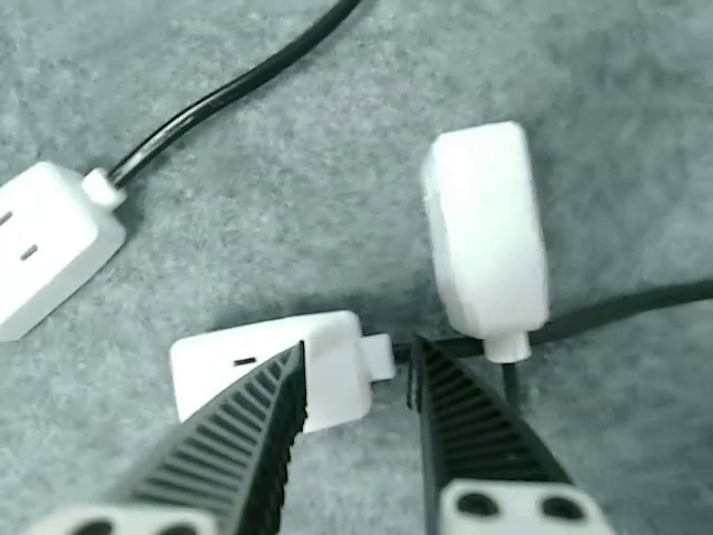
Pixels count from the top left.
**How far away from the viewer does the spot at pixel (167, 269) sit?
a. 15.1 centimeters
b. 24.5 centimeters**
a. 15.1 centimeters

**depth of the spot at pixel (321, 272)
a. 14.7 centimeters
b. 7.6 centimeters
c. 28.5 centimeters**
a. 14.7 centimeters

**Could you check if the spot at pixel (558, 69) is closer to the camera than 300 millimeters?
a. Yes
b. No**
a. Yes

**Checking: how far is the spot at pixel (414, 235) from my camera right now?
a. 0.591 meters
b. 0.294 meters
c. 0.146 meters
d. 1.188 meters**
c. 0.146 meters

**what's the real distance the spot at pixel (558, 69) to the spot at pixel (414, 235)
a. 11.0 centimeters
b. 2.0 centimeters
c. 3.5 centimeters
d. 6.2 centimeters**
d. 6.2 centimeters

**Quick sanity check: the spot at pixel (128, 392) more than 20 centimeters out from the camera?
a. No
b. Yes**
a. No

